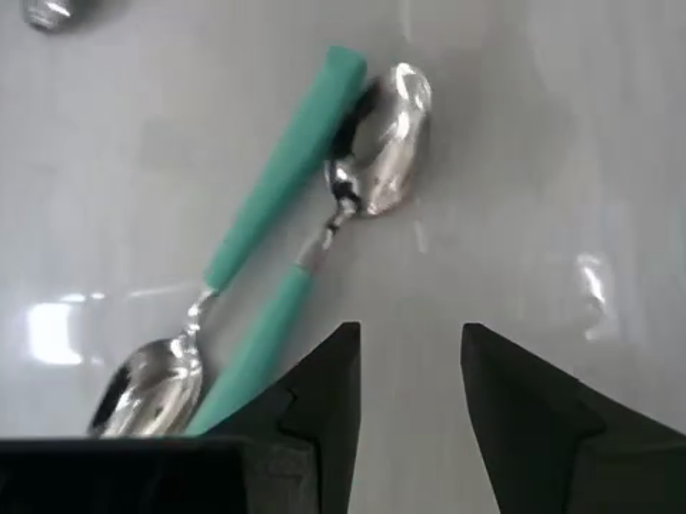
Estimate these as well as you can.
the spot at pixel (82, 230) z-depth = 227 millimeters.
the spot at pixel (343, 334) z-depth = 97 millimeters.
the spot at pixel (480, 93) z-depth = 178 millimeters.
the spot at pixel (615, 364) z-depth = 153 millimeters.
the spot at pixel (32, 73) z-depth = 248 millimeters.
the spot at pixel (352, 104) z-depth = 183 millimeters.
